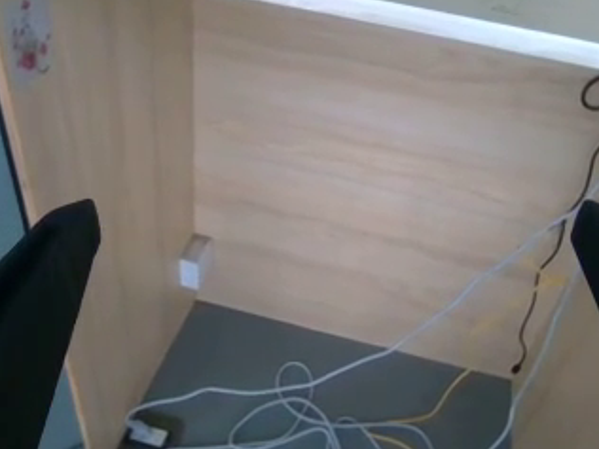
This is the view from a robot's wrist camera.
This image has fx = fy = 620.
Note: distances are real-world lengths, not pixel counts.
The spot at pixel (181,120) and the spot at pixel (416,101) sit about 375 mm from each other.
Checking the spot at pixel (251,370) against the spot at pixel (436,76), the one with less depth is the spot at pixel (436,76).
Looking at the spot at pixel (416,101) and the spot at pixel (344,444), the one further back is the spot at pixel (344,444).
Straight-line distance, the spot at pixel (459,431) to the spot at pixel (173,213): 680 mm.
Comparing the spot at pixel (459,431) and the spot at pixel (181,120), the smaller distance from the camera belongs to the spot at pixel (181,120).
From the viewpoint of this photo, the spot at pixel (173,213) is 1082 mm away.
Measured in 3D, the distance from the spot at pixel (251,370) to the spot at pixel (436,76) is 676 mm.
